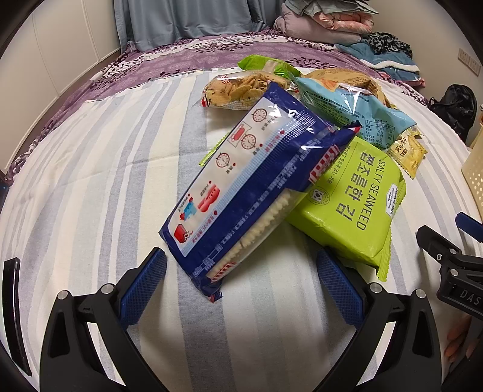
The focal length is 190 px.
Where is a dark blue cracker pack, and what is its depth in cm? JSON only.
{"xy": [255, 177], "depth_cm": 8.2}
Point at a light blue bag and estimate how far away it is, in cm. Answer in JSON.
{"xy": [349, 104], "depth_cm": 10.6}
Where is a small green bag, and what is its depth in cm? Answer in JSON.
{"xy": [347, 211], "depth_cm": 8.3}
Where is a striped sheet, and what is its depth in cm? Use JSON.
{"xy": [91, 199], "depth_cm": 13.9}
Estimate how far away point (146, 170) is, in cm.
15.3
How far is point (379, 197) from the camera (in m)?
0.084
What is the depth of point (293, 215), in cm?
9.3
